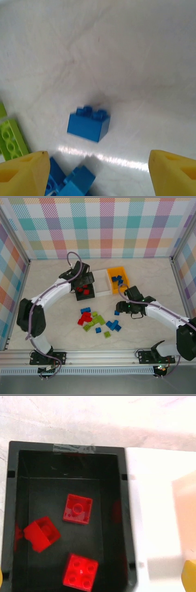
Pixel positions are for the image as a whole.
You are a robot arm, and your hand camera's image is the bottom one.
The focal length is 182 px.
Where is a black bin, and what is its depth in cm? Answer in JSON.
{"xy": [14, 529], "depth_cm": 16.1}
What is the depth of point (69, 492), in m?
0.252
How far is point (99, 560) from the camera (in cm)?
24.2
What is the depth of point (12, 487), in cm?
16.8
